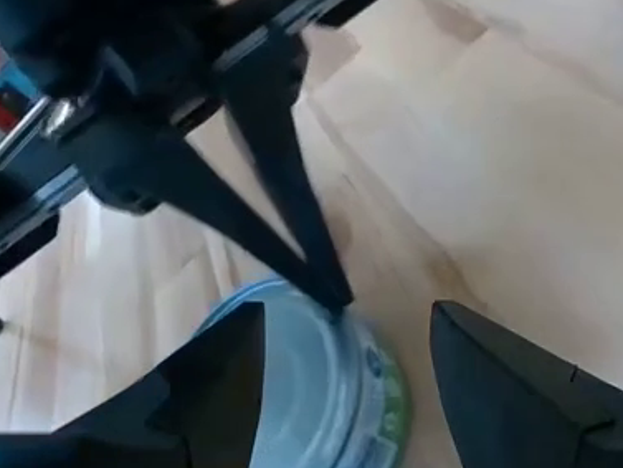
In the end effector frame, what up/down move lines me up with the lid located at (311, 386)? Reply in plain English.
Answer:
Aligning the fingers with the lid located at (311, 386), as seen in the wrist camera, takes a vertical move of 40 millimetres down.
What translation, sideways and vertical only, points the jaws at the green-labelled tuna tin located at (332, 420)? Reply in plain English.
Answer:
To line the gripper up with the green-labelled tuna tin located at (332, 420), it should move 3 millimetres left and 44 millimetres down.
From the fingertips, how far forward (along the gripper axis) is the lid located at (311, 386)? Reply in plain English.
Answer:
The fingertips would draw level with the lid located at (311, 386) after a forward move of 36 millimetres.
